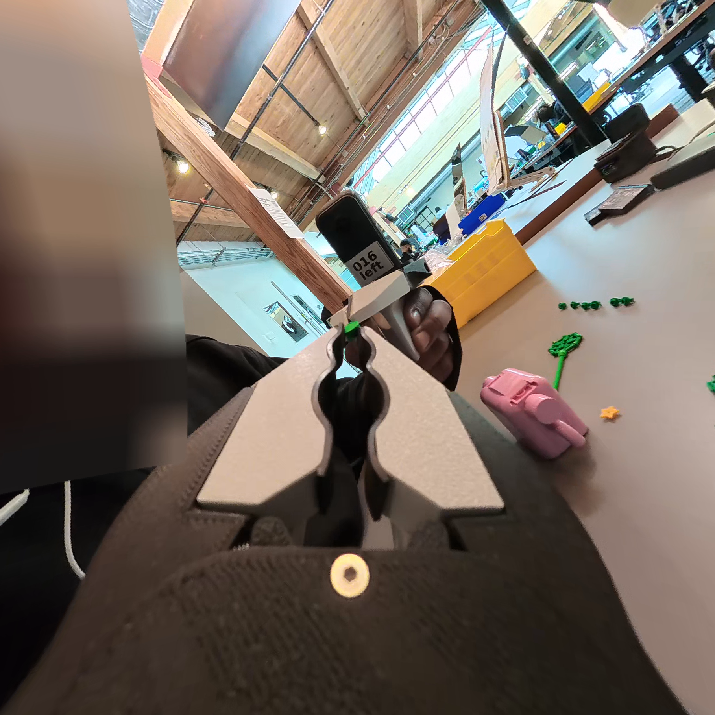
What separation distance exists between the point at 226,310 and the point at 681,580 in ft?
14.60

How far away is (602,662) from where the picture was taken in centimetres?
4.2

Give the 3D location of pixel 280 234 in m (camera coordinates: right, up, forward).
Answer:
(-0.496, 0.780, 2.003)

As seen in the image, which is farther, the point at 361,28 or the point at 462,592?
the point at 361,28

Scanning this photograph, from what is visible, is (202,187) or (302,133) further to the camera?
(302,133)

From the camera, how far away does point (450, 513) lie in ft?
0.21

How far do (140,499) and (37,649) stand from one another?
0.695 feet

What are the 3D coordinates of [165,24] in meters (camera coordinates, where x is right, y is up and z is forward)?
(-1.136, 1.959, 1.835)

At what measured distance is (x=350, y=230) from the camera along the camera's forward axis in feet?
0.93

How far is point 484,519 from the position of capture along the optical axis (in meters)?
0.06

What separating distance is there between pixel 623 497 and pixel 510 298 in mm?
419

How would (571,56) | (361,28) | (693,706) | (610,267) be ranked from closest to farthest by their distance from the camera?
1. (693,706)
2. (610,267)
3. (361,28)
4. (571,56)

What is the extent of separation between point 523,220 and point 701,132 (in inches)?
16.36

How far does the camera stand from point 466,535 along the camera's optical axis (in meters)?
0.06

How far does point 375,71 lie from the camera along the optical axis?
474.2cm

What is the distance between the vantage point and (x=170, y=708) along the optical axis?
0.04m

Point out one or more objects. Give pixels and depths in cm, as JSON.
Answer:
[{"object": "pink lego block", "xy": [534, 412], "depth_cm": 18.9}]

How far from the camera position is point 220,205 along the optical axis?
4.38m
